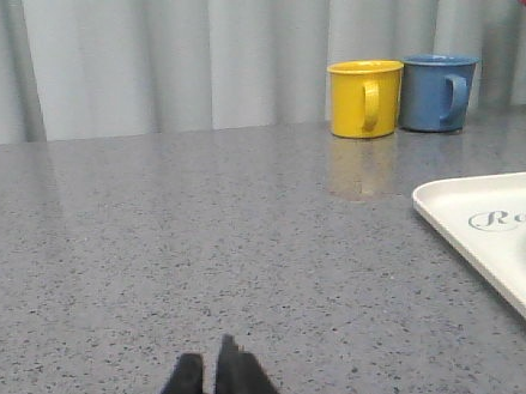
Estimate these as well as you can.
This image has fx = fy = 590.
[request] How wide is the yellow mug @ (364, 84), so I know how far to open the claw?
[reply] That'd be about 65 mm.
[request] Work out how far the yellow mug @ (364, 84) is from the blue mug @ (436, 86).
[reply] My estimate is 72 mm.
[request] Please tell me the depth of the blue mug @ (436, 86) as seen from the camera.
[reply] 584 mm, roughly.
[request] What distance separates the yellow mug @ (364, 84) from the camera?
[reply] Around 579 mm.
